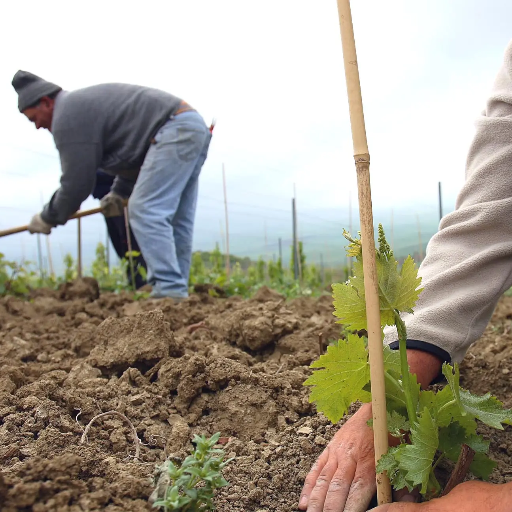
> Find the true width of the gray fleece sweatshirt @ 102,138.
0.55 metres
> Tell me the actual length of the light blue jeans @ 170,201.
0.93 metres
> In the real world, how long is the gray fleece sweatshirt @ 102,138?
0.84 metres
